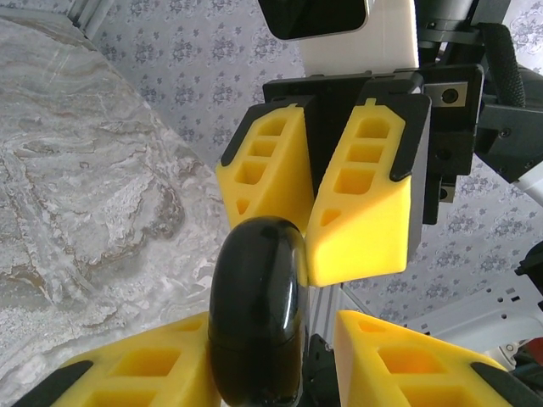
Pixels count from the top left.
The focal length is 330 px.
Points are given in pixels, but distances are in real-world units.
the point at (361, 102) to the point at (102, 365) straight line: 11.1 cm
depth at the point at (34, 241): 34.6 cm
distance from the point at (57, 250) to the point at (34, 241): 2.3 cm
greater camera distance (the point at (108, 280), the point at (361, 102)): the point at (108, 280)
